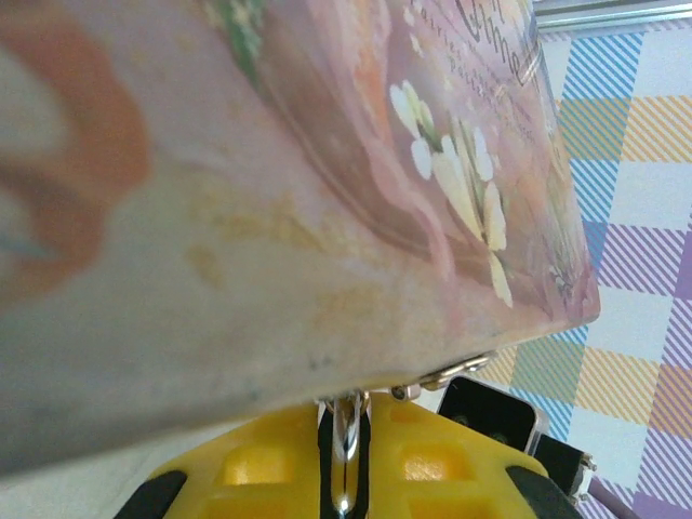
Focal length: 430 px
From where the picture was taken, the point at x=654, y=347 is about 0.559 m away.
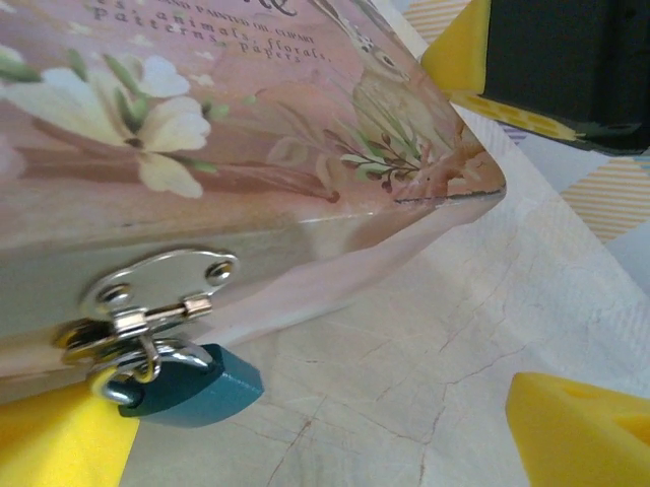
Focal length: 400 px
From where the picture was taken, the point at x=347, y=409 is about 0.153 m away.
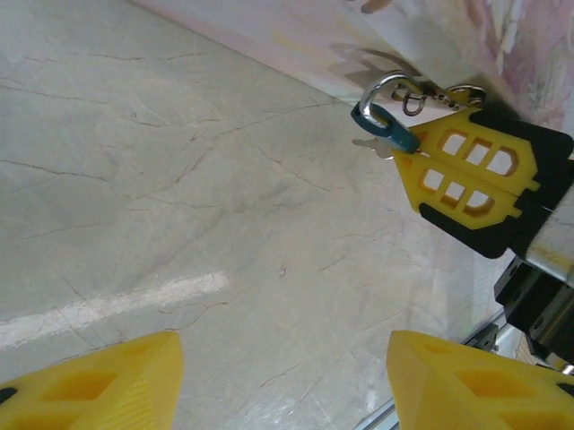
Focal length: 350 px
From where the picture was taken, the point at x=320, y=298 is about 0.227 m away.
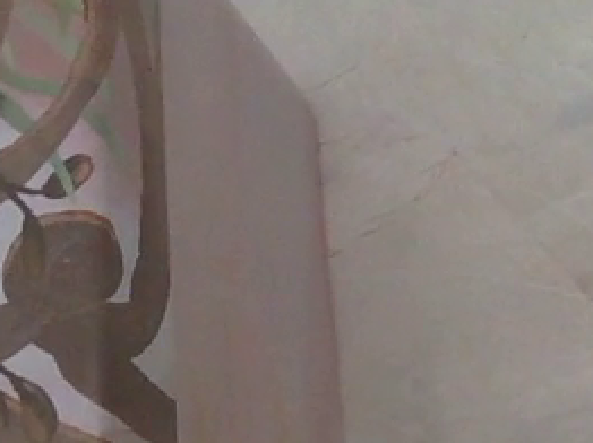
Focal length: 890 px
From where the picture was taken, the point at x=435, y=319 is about 0.168 m away.
